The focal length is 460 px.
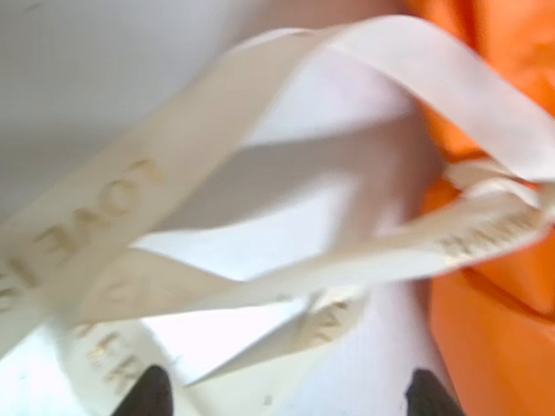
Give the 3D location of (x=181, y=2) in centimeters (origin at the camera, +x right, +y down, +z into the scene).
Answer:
(-2.8, -5.6, 12.6)

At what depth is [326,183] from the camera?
172 millimetres

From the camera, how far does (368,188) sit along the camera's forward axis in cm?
18.6

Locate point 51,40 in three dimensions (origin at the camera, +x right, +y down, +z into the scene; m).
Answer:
(-0.058, -0.040, 0.113)

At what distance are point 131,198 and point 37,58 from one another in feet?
0.141

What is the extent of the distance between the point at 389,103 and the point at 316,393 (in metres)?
0.114

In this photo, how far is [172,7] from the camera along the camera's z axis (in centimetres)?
12.5

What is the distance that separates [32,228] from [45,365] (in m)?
0.036

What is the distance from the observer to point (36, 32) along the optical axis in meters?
0.111

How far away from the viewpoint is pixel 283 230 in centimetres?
16.7

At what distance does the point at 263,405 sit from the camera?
0.589ft

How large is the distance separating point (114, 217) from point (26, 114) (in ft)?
0.115

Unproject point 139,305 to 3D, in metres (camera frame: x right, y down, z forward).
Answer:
(-0.040, 0.026, 0.139)

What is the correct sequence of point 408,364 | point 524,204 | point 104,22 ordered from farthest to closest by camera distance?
point 408,364 > point 524,204 > point 104,22

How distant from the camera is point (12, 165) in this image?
0.116 meters

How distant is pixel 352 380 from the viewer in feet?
0.675

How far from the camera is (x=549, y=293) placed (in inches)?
6.54

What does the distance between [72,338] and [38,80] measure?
0.220 feet

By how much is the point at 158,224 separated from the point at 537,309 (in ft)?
0.444

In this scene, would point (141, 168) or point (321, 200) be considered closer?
point (141, 168)

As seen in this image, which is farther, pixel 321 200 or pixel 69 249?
pixel 321 200

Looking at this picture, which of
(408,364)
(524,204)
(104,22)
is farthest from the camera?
(408,364)

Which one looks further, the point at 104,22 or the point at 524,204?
the point at 524,204
